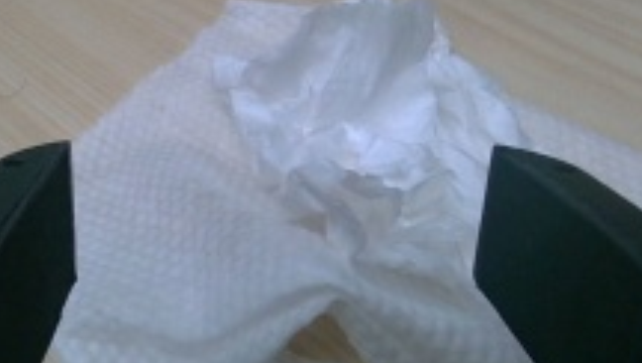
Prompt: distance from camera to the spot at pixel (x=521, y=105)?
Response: about 18.8 centimetres

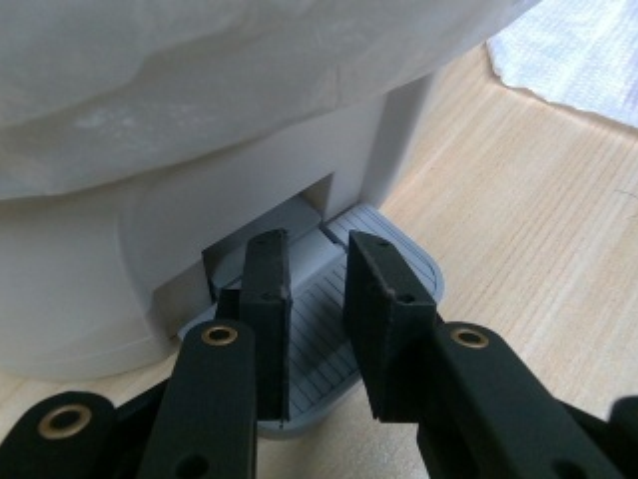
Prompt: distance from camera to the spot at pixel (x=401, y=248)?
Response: about 11.7 centimetres

